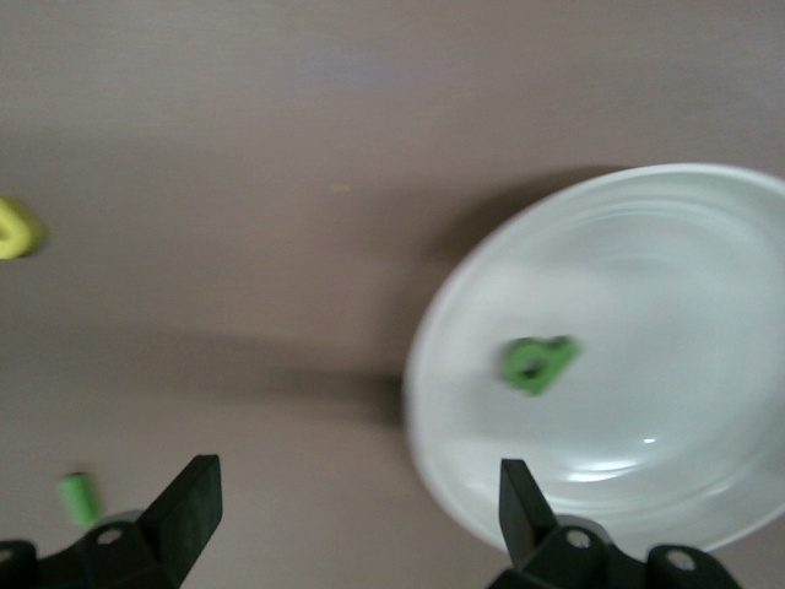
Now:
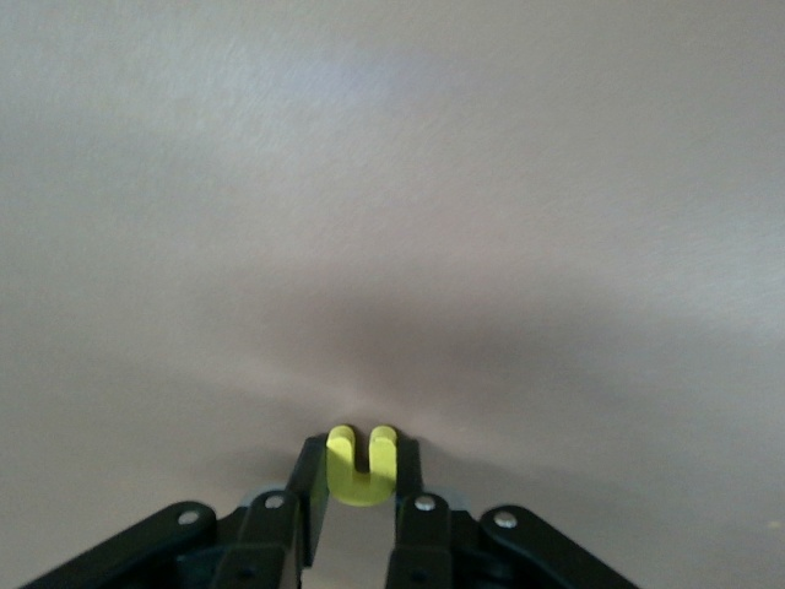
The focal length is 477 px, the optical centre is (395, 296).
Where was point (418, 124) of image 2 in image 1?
out of view
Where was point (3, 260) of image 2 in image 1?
out of view
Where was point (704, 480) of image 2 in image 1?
[280, 164]
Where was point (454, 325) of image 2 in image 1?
[36, 81]
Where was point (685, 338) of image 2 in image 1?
[215, 42]
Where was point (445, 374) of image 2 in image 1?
[50, 125]
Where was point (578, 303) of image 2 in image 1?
[120, 34]
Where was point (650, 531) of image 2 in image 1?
[257, 218]
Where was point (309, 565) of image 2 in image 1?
on the gripper
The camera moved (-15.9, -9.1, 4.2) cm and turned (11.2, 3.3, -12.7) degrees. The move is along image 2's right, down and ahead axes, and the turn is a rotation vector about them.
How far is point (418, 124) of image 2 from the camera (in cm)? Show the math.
Same point in image 1: out of view, so can't triangulate
Depth by eye ≈ 15.0 cm
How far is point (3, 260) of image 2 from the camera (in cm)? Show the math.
Same point in image 1: out of view, so can't triangulate
Depth by eye ≈ 16.0 cm
